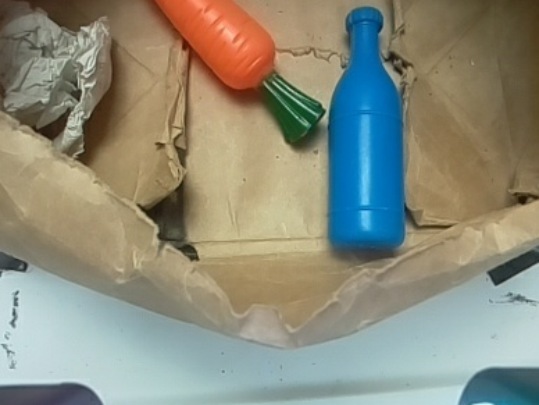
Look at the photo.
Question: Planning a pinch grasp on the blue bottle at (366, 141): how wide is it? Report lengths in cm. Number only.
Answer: 3.2

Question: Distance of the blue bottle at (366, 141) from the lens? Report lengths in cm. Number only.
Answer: 19.1

